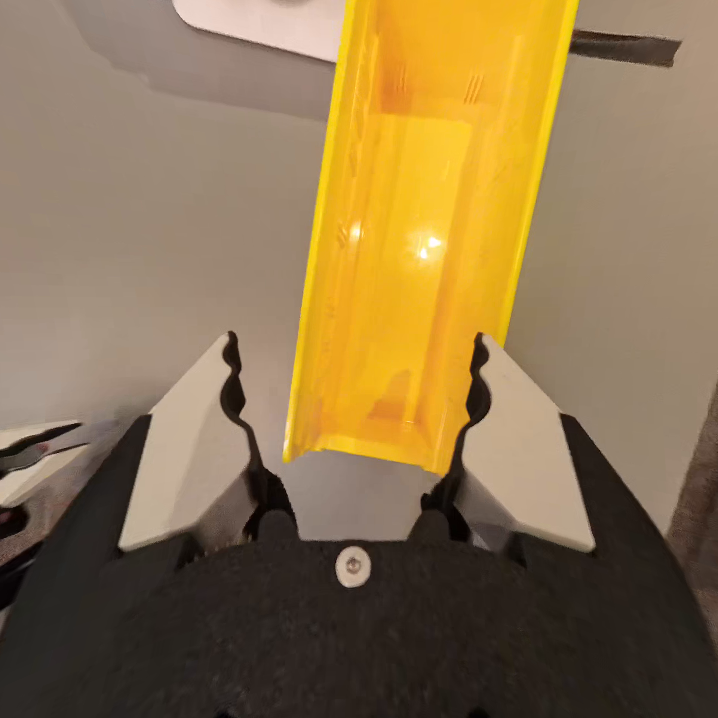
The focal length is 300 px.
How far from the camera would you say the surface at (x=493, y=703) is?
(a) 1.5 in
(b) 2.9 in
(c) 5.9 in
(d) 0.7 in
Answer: (a)
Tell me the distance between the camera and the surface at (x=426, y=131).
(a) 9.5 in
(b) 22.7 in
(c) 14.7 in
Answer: (a)
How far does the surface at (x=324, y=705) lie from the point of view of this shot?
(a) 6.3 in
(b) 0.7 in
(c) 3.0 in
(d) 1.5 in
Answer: (d)
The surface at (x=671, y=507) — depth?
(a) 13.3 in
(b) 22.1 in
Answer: (a)
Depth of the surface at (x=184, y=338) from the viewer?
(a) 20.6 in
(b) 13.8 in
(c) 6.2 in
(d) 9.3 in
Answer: (b)
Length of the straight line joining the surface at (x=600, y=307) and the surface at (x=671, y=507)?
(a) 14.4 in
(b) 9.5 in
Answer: (b)
